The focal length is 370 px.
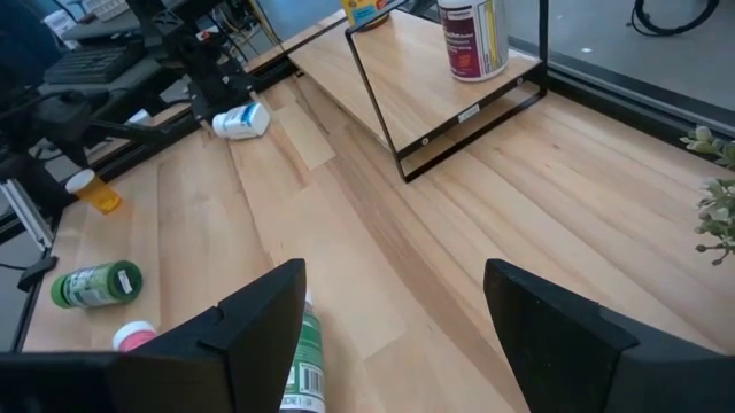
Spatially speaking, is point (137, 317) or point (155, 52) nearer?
point (137, 317)

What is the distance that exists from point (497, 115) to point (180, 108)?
2.192 feet

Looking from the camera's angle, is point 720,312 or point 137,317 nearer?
point 720,312

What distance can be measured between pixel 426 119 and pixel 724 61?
179.7 centimetres

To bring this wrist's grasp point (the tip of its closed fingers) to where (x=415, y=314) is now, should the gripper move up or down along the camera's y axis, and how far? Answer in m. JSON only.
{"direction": "down", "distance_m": 0.073}

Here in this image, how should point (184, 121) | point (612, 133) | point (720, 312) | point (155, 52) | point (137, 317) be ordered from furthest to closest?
point (184, 121) > point (155, 52) > point (137, 317) > point (612, 133) > point (720, 312)

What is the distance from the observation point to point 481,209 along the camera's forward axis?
366 millimetres

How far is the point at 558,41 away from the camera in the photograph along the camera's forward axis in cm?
194.2

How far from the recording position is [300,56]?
650mm

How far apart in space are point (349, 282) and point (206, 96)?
51.8 centimetres

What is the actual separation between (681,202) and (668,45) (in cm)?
187.8

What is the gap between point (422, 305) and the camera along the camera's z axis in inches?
12.67

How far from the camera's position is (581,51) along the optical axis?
1.827 m

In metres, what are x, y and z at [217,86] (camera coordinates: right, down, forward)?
(-0.269, -0.224, 0.679)

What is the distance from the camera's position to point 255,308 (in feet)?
0.240

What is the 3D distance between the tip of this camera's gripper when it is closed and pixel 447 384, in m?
0.207

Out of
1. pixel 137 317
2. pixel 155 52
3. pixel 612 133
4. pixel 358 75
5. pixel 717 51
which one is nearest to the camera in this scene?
pixel 612 133

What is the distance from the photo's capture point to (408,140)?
402 mm

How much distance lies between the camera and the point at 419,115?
1.385 ft

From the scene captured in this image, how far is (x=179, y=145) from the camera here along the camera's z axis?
696 millimetres

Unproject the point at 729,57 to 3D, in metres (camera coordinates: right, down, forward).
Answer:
(1.458, -0.601, 1.477)

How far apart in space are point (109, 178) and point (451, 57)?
0.652m

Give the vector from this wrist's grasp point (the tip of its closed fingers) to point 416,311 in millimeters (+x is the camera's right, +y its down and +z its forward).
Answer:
(34, 70, 211)

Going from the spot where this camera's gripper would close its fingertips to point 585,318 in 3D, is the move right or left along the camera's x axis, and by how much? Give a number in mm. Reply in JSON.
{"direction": "right", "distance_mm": 31}

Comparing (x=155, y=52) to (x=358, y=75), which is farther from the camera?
(x=155, y=52)

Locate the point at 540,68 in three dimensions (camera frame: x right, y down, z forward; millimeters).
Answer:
(192, -153, 404)

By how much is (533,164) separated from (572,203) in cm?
6.2
